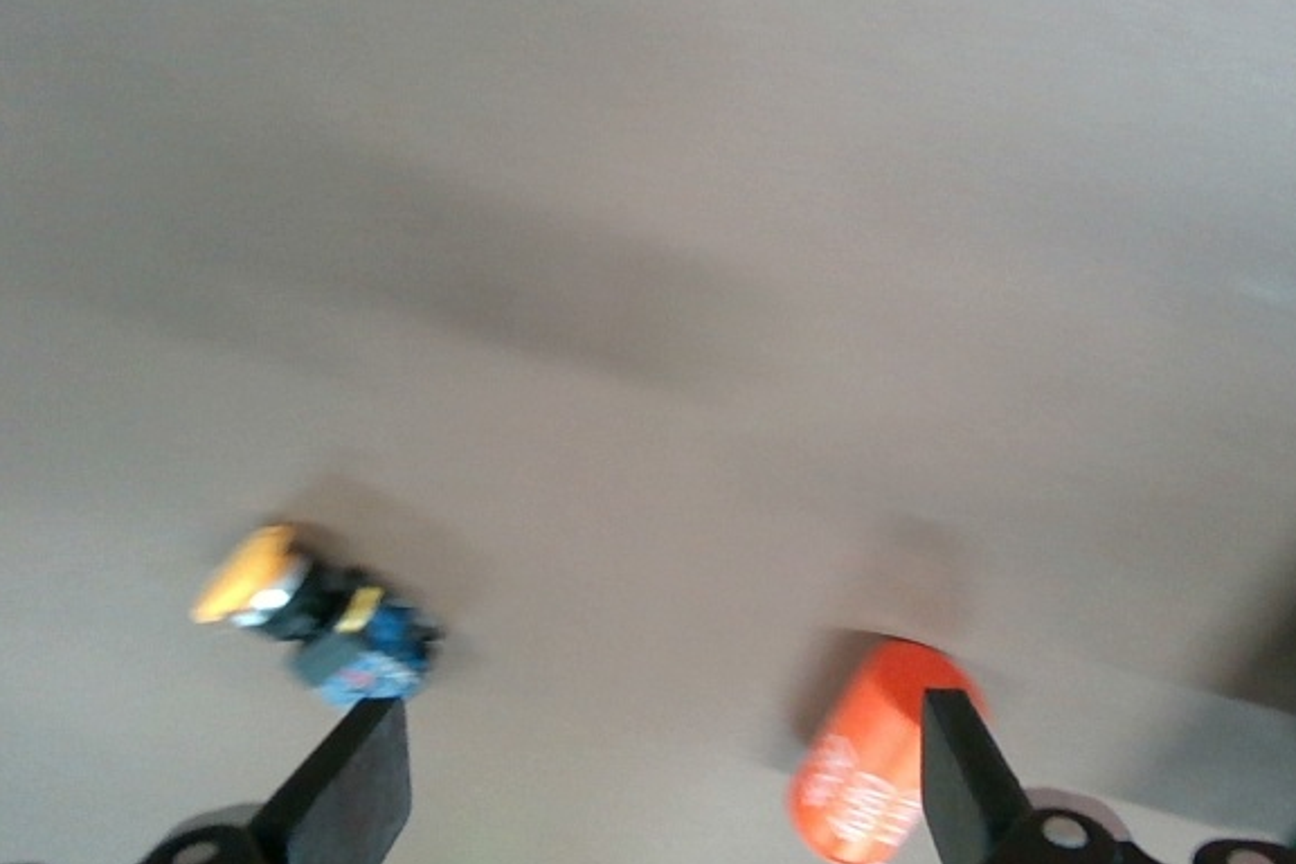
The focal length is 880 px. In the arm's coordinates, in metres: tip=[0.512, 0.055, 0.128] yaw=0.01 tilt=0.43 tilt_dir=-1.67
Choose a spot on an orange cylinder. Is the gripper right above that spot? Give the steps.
Orange cylinder: at (856, 795)
Where the gripper would land: (710, 367)
Gap right in the picture ≈ 0.051 m
Gap up in the picture ≈ -0.155 m
Picture right, in the arm's axes = (cos(yaw), sin(yaw)) = (cos(0.01), sin(0.01)) = (1.000, 0.010)
Picture up, in the arm's axes = (-sin(yaw), cos(yaw)) = (-0.010, 1.000)
Move = gap right · picture right + gap up · picture up = 0.051 · (1.000, 0.010) + (-0.155) · (-0.010, 1.000) = (0.053, -0.154) m
New position = tip + move = (0.512, 0.055) + (0.053, -0.154) = (0.565, -0.099) m
Distance to move = √(0.053² + (-0.154)²) = 0.163 m
Lined up (within 0.02 m)? 0.163 ≥ 0.02, so no
